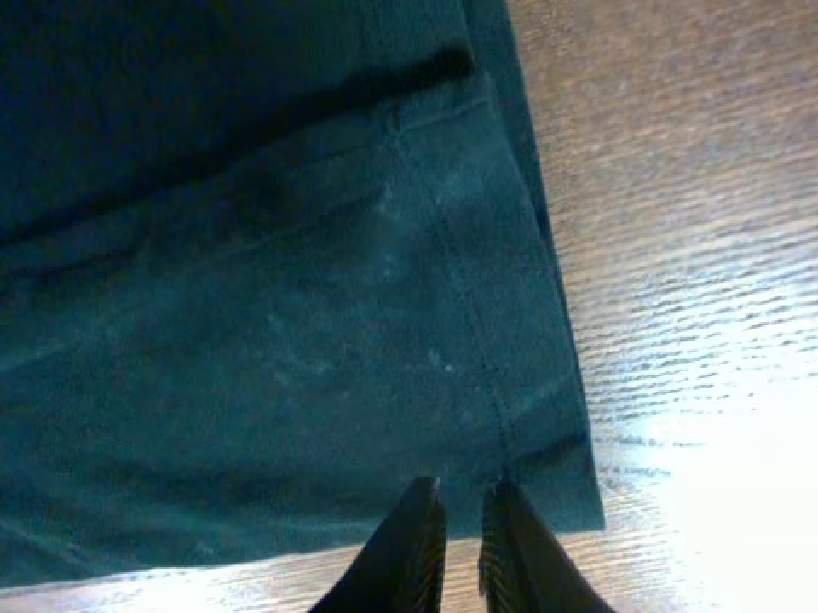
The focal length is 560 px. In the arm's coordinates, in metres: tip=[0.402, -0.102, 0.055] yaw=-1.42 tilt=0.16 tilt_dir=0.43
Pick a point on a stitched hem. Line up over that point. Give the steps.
Stitched hem: at (493, 307)
Where the gripper would land: (473, 362)
Offset right in the picture ≈ 0.006 m
Offset up in the picture ≈ 0.016 m
Picture right, in the arm's axes = (cos(yaw), sin(yaw)) = (cos(-1.42), sin(-1.42)) = (0.150, -0.989)
Picture up, in the arm's axes = (-sin(yaw), cos(yaw)) = (0.989, 0.150)
Move = offset right × picture right + offset up × picture up = 0.006 × (0.150, -0.989) + 0.016 × (0.989, 0.150) = (0.017, -0.004) m
Goal = tip + move = (0.402, -0.102) + (0.017, -0.004) = (0.419, -0.106) m
Distance to move = √(0.017² + (-0.004)²) = 0.017 m
Lined up before moving (within 0.02 m)? 0.017 < 0.02, so yes
